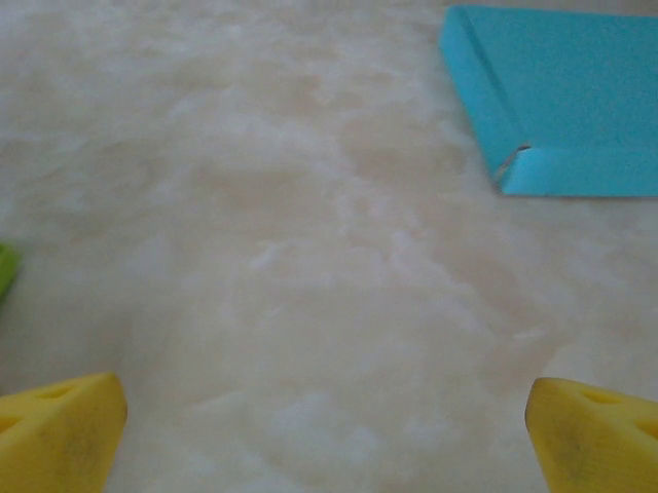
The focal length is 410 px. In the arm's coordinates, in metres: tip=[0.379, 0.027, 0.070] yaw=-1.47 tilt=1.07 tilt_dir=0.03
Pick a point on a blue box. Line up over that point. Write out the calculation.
Blue box: at (559, 91)
Going straight down, the gripper lands at: (302, 441)
Error right in the picture ≈ 0.130 m
Error up in the picture ≈ 0.173 m
Picture right, in the arm's axes = (cos(yaw), sin(yaw)) = (cos(-1.47), sin(-1.47)) = (0.101, -0.995)
Picture up, in the arm's axes = (-sin(yaw), cos(yaw)) = (0.995, 0.101)
Move = error right × picture right + error up × picture up = 0.130 × (0.101, -0.995) + 0.173 × (0.995, 0.101) = (0.185, -0.112) m
Target = tip + move = (0.379, 0.027) + (0.185, -0.112) = (0.564, -0.085) m
Distance to move = √(0.185² + (-0.112)²) = 0.216 m
Lined up to begin with (within 0.02 m)? 0.216 ≥ 0.02, so no
